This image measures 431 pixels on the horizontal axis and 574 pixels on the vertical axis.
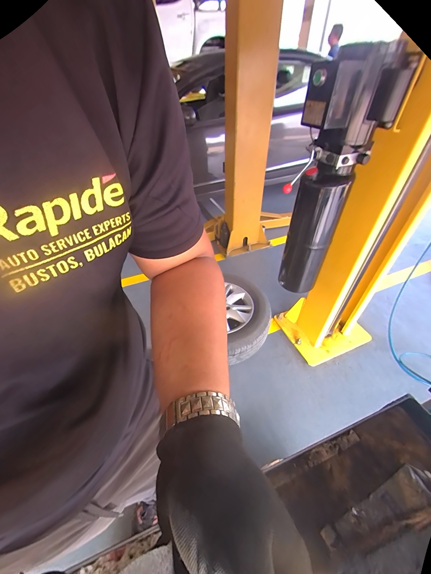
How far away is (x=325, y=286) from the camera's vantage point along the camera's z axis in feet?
4.74

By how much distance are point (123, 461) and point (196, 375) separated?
0.32 meters

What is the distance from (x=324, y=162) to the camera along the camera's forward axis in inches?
29.73

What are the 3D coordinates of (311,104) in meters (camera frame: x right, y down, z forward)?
(0.274, -0.518, 0.645)

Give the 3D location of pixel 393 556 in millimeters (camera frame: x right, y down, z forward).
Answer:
(196, 298, 251)

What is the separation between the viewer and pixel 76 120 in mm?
133

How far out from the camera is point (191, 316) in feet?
0.79

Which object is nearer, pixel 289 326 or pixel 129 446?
pixel 129 446

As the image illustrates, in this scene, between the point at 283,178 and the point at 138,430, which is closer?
the point at 138,430

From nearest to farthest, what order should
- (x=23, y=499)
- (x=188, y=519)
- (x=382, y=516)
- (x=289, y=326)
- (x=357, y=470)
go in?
1. (x=188, y=519)
2. (x=23, y=499)
3. (x=382, y=516)
4. (x=357, y=470)
5. (x=289, y=326)

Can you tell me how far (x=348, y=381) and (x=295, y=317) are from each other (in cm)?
45.6

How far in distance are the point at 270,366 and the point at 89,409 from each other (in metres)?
1.21

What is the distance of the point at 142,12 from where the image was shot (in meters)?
0.15

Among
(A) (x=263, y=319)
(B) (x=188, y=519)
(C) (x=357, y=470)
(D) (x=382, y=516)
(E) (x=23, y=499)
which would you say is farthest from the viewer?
(A) (x=263, y=319)

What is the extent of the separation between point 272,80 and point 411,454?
2049mm

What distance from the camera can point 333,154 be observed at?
0.71m

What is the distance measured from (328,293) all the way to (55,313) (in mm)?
1510

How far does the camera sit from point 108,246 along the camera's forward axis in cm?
18.1

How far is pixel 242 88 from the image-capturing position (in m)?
1.46

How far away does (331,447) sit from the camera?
0.37 meters

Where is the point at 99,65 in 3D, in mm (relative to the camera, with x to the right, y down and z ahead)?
(-68, -130, 133)

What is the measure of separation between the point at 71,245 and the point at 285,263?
1032mm

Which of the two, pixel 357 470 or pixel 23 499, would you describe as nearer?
pixel 23 499
